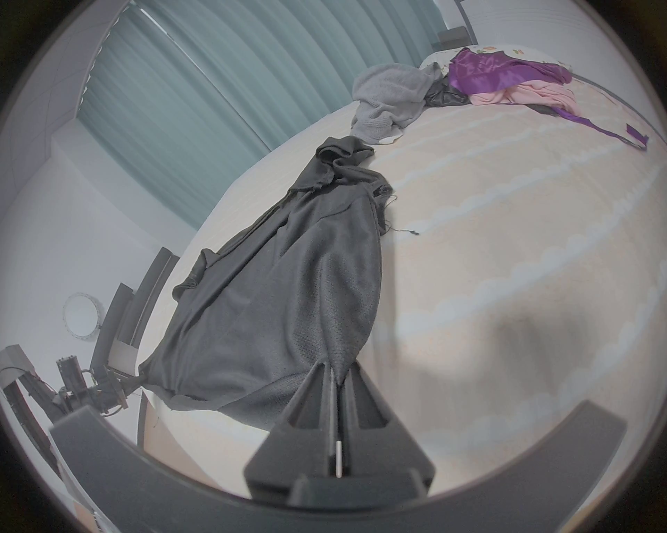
Operator: Of the two, the surface at <362, 301> and the surface at <374, 129>, which one is farther back?
[a] the surface at <362, 301>
[b] the surface at <374, 129>
Robot: [b] the surface at <374, 129>
Operator: At what distance from the camera does the surface at <366, 310> appear?
[a] 7.9 in
[b] 2.6 in
[c] 4.6 in
[d] 13.7 in
Robot: [c] 4.6 in
Operator: Give the 3D distance separating the surface at <338, 137> and the surface at <374, 129>.
[a] 11.9 in
[b] 8.3 in
[c] 17.1 in
[d] 5.8 in
Robot: [b] 8.3 in
Operator: which is nearer, the surface at <430, 318> or the surface at <426, 263>
[a] the surface at <430, 318>
[b] the surface at <426, 263>
Robot: [a] the surface at <430, 318>
Operator: Can you tell me whether the surface at <338, 137> or the surface at <223, 196> is closer to the camera?
[a] the surface at <338, 137>
[b] the surface at <223, 196>
Robot: [a] the surface at <338, 137>
